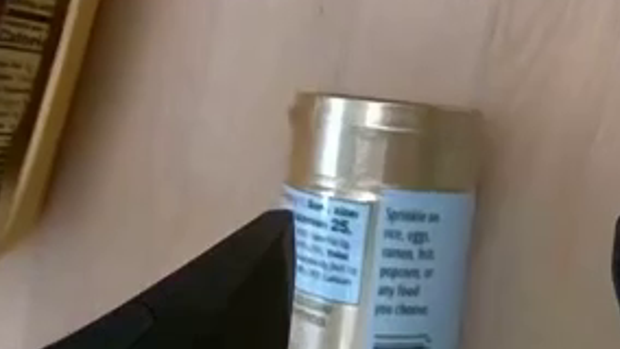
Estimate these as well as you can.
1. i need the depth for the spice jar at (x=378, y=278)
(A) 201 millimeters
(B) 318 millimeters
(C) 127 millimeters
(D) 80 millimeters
A
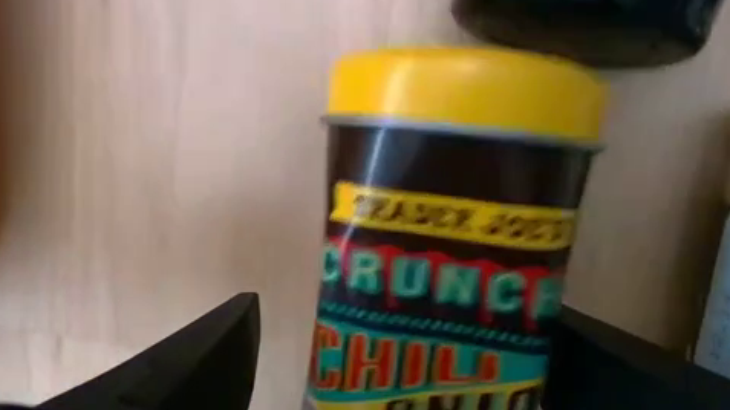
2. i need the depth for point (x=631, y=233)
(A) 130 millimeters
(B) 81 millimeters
A
